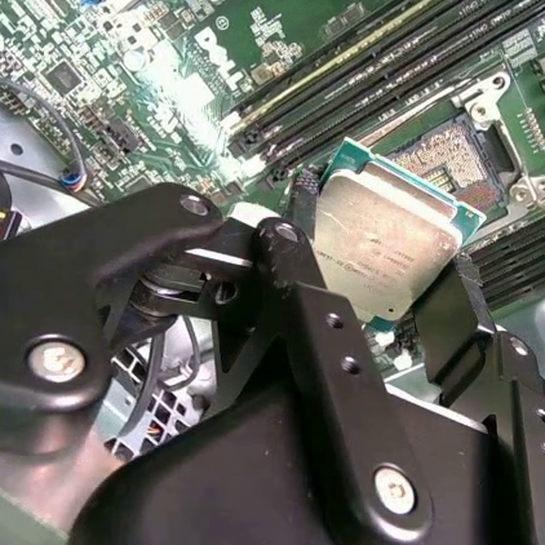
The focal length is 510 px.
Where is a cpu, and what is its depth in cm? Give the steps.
Position in the image: (381, 238)
Edge pixels: (317, 205), (436, 274)
Size in the image = √((436 - 317)² + (274 - 205)²) = 138 px
Real size ≈ 4.2 cm
Distance from the camera = focal length × real size / size in the image = 510 × 4.2 / 138 = 15.5 cm
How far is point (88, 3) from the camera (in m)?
0.207
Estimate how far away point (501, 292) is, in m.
0.277
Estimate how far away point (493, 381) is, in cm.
11.1
